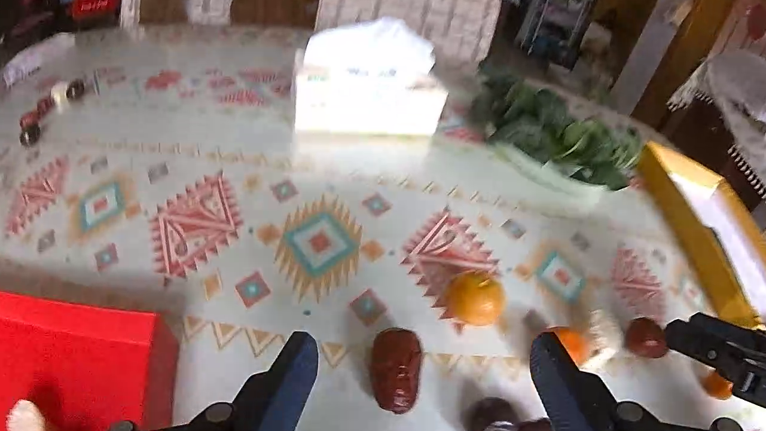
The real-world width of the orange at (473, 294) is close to 0.04 m.
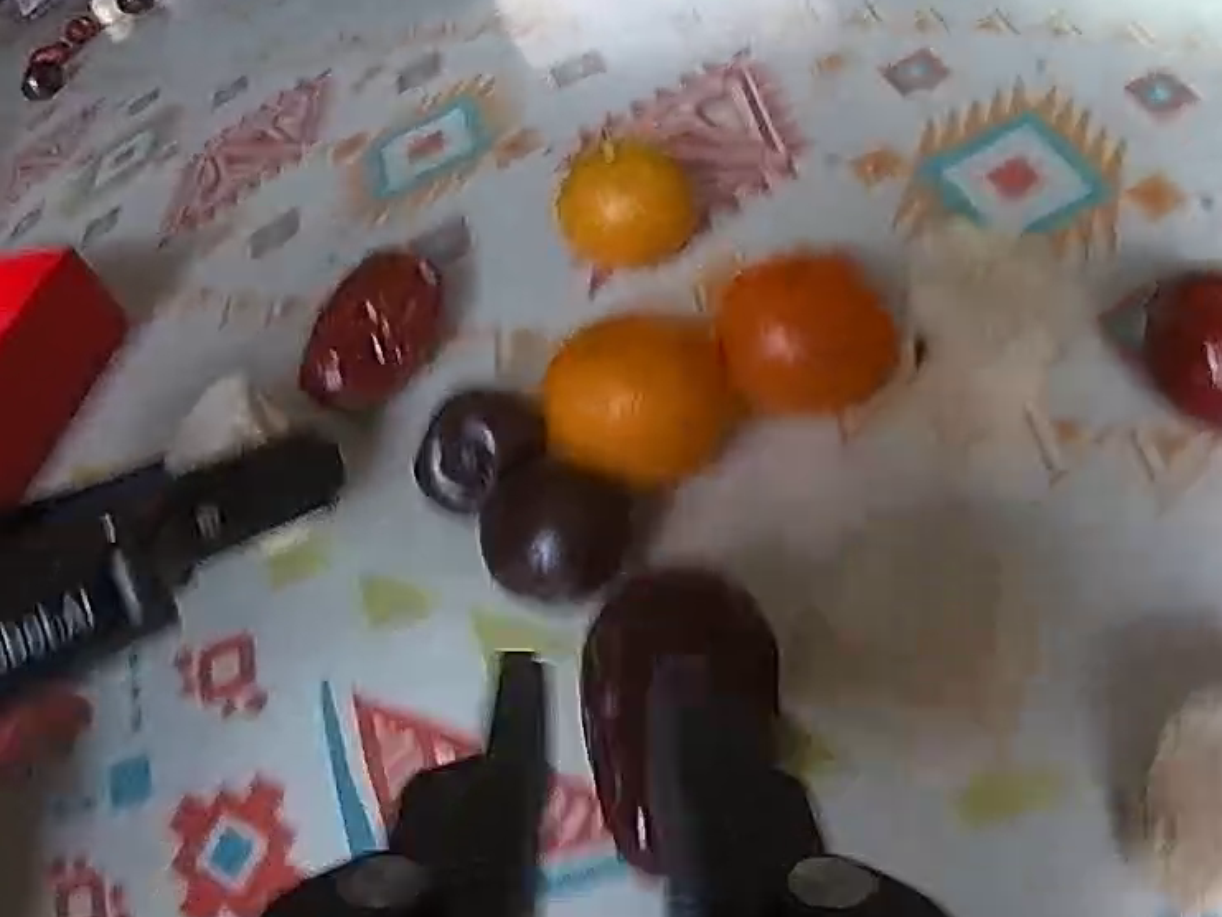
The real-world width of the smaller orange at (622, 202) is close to 0.03 m.
